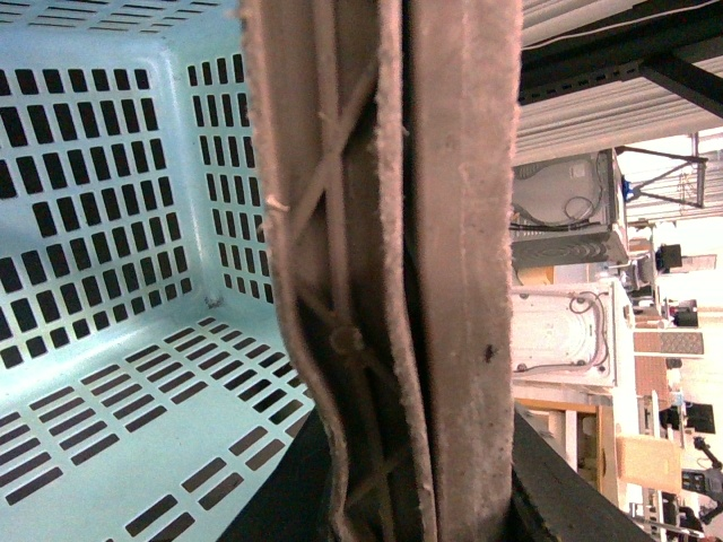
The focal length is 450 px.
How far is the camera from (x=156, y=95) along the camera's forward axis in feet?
1.001

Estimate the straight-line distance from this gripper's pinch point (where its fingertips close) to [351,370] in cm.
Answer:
2.7

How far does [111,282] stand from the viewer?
316 millimetres

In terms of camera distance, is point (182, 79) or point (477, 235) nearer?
point (477, 235)

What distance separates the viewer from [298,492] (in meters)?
0.075

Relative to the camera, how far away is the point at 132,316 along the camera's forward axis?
0.334 meters

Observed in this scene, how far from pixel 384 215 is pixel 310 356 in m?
0.027

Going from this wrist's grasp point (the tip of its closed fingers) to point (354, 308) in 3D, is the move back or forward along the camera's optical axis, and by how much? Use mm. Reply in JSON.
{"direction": "back", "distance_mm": 23}

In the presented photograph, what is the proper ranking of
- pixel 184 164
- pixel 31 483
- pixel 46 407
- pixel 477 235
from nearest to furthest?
1. pixel 477 235
2. pixel 31 483
3. pixel 46 407
4. pixel 184 164

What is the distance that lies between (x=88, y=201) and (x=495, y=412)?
30.7 centimetres

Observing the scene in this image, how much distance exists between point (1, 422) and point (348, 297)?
29.9 cm

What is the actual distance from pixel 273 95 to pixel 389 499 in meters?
0.070

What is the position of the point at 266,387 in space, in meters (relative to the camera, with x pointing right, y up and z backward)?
(-0.063, -0.073, -0.294)

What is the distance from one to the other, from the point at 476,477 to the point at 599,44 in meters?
0.795

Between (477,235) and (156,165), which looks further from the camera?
(156,165)

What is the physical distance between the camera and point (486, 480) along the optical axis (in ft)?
0.230

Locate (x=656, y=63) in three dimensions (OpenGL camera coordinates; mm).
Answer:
(422, 305, -639)

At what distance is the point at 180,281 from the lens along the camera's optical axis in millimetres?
355

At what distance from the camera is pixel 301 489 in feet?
0.247

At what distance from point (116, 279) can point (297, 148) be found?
295mm

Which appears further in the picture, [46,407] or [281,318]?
[46,407]

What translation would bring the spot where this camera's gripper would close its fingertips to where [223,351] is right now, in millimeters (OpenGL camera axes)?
(-111, -34, -229)

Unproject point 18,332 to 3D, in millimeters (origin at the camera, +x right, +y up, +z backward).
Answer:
(-217, -35, -282)

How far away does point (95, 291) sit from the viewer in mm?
309

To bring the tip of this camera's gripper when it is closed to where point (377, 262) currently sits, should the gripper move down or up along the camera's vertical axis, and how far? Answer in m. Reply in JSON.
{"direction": "up", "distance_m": 0.024}

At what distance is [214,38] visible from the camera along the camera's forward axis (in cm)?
27.9

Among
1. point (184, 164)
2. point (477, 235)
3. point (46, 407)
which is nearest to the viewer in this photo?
point (477, 235)
